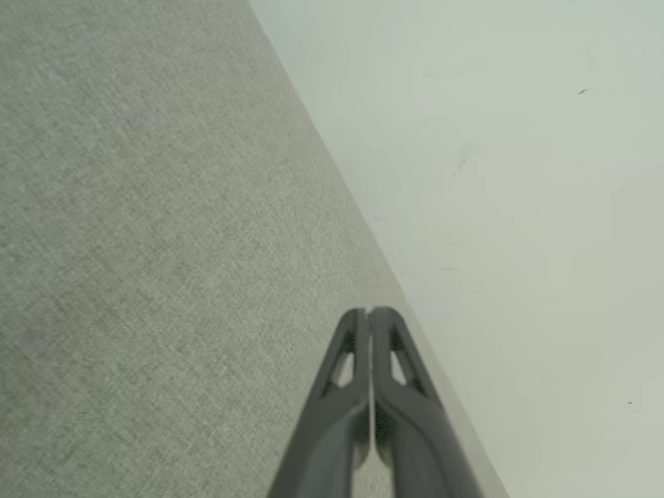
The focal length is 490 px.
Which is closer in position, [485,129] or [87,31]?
[87,31]

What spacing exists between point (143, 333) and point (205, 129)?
105 millimetres

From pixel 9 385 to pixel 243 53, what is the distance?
233 mm

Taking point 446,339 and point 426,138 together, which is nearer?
point 426,138

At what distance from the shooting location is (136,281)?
0.169 meters

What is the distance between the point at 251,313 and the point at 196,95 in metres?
0.107

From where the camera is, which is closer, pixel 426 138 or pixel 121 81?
pixel 121 81

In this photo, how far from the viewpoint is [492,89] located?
0.584 m

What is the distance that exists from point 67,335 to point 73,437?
0.094 ft

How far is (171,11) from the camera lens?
0.240 m

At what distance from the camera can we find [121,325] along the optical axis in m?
0.159

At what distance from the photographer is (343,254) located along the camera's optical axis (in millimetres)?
323

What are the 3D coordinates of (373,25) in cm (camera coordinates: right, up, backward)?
(4.9, 26.7, -57.6)

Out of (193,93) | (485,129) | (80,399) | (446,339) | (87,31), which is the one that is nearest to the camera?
(80,399)

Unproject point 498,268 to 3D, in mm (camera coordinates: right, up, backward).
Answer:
(243, -29, -703)

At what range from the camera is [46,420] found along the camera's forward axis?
5.20 inches

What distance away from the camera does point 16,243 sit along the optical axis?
0.139 m

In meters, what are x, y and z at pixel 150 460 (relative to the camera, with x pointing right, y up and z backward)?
(-0.057, -0.067, -0.154)

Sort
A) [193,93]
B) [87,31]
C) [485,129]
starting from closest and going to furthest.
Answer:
[87,31]
[193,93]
[485,129]

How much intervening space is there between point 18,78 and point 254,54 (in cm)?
18.0

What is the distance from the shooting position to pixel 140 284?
6.70 inches

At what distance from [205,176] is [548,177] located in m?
0.528

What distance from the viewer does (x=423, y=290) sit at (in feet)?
2.500
